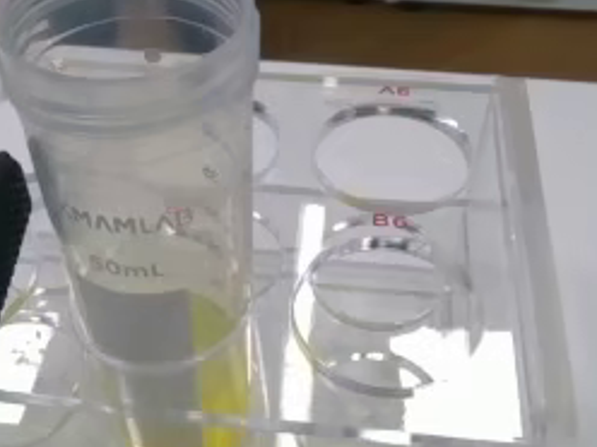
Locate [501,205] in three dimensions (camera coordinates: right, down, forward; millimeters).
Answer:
(36, -3, 141)

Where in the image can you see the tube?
(131,195)

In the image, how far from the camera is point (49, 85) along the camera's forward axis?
3.53 inches

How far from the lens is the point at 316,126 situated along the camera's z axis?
0.552ft

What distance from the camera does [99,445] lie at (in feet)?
0.60

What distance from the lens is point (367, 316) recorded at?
143 mm

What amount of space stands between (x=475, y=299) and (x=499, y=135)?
0.099ft

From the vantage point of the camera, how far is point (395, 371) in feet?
0.45

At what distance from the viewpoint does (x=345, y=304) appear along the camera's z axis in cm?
14.5

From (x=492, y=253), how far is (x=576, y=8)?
61.46 inches

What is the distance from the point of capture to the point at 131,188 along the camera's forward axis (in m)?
0.10

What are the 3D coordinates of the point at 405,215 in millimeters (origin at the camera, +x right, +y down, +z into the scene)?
(20, -2, 148)

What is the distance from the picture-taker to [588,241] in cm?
22.7

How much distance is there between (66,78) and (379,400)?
0.08 m
